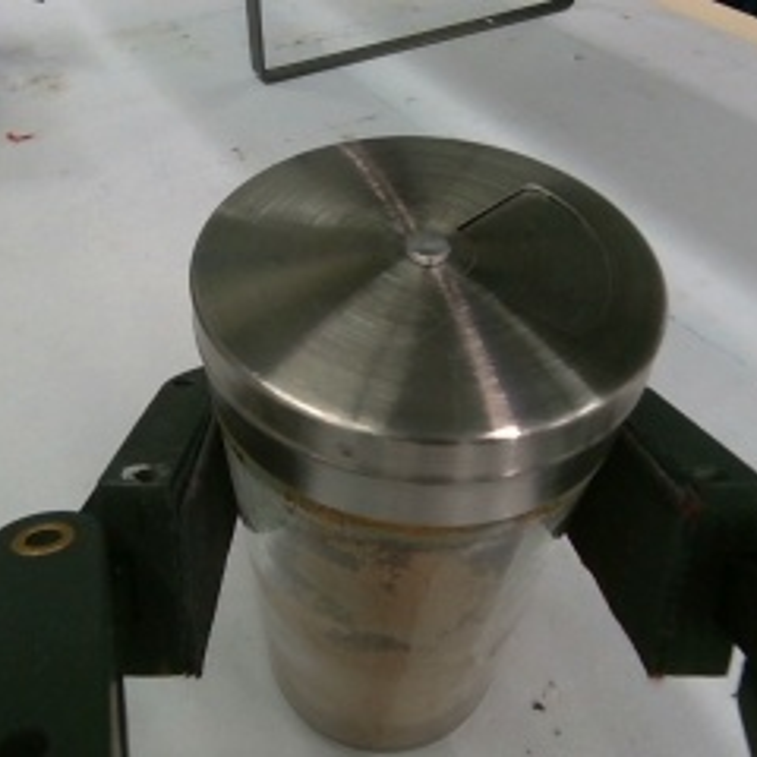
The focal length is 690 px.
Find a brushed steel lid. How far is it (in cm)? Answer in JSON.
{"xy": [430, 285], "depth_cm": 5.8}
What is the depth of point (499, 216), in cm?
6.5
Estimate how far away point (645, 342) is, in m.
0.06
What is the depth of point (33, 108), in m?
0.31
